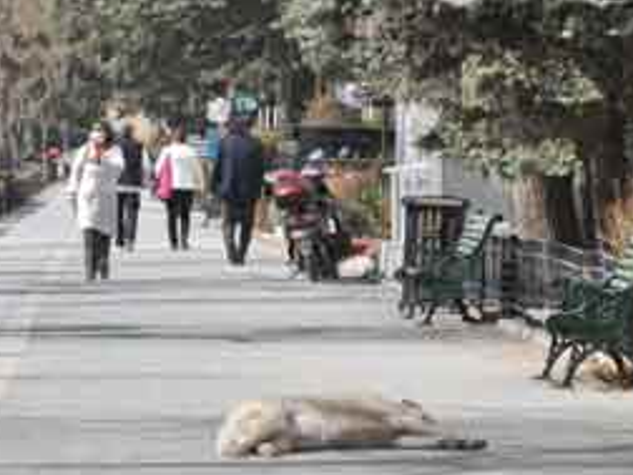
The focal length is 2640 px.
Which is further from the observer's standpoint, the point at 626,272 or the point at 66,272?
the point at 66,272

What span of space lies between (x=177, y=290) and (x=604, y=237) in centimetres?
824

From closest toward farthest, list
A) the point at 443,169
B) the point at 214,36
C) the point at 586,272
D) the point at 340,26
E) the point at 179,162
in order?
the point at 586,272 < the point at 340,26 < the point at 443,169 < the point at 179,162 < the point at 214,36

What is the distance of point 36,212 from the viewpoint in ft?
221

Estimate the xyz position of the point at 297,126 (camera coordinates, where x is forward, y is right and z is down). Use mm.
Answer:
(56921, -404, -2383)

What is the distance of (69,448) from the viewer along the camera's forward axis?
537 inches

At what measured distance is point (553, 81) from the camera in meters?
24.1

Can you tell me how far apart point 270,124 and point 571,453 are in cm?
6272

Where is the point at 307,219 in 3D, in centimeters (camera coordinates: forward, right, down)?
(3137, -10, -21)

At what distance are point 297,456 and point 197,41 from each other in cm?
4441

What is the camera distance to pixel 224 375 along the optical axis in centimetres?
1818

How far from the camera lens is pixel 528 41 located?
2354 cm

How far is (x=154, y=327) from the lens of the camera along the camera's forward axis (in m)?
23.0

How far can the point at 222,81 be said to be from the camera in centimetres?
5795

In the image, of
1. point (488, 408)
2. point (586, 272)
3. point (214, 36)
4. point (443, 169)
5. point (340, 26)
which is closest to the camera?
point (488, 408)

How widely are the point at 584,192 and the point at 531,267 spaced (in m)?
4.66

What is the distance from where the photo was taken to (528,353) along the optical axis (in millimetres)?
20782

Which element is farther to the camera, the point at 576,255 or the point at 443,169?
the point at 443,169

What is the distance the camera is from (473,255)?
958 inches

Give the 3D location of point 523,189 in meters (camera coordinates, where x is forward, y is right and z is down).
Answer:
(27.85, 2.17, -0.50)

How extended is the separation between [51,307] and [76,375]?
308 inches

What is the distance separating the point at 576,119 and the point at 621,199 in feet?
2.96

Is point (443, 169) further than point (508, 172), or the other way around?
point (443, 169)
